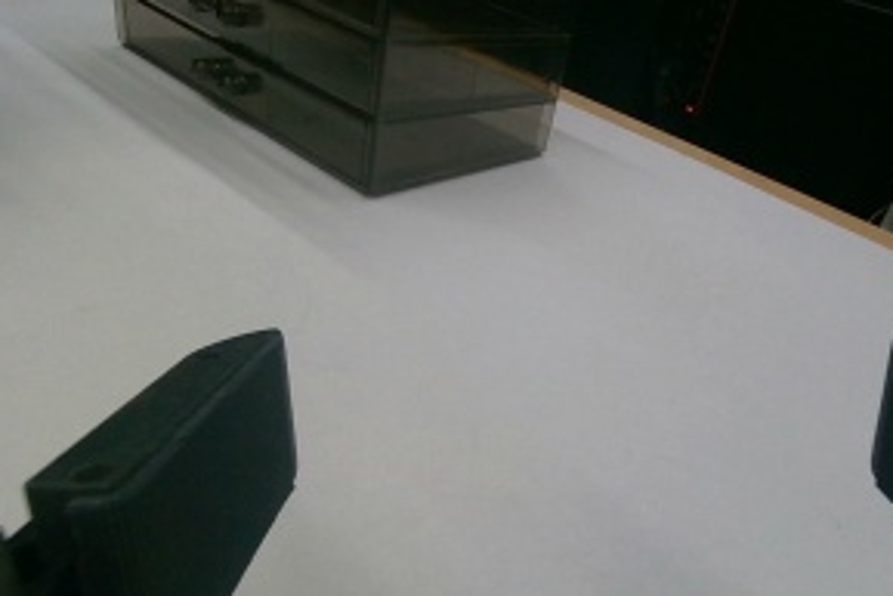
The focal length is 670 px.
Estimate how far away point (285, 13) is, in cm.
30.2
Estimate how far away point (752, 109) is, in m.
1.906
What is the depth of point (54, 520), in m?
0.057
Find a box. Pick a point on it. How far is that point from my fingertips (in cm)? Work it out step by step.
Where the fingertips would meet: at (580, 354), depth ~ 11.2 cm
Box: at (353, 50), depth ~ 28.1 cm
Ahead = object depth - fingertip depth = 28.1 - 11.2 = 16.9 cm
Right of the fingertips ~ -8.1 cm
Down from the fingertips ~ -11.7 cm
Distance = sqrt(ahead**2 + right**2 + down**2) = sqrt(16.9**2 + (-8.1)**2 + (-11.7)**2) = 22.1 cm
